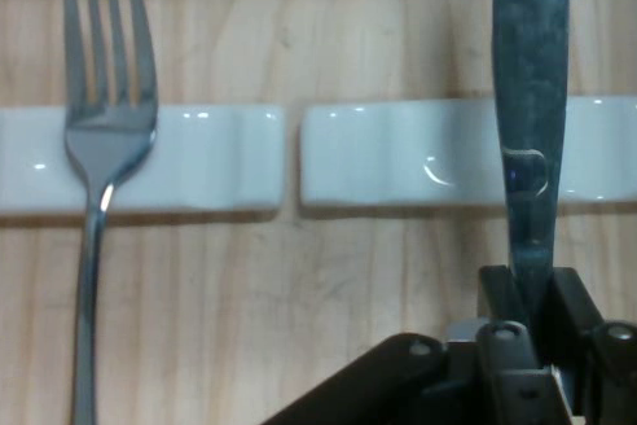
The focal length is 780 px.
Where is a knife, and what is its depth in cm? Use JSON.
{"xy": [530, 53], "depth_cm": 17.6}
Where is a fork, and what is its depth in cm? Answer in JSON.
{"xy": [104, 131], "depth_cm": 24.7}
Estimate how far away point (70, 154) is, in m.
0.247
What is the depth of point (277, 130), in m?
0.252
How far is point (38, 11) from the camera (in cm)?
26.8
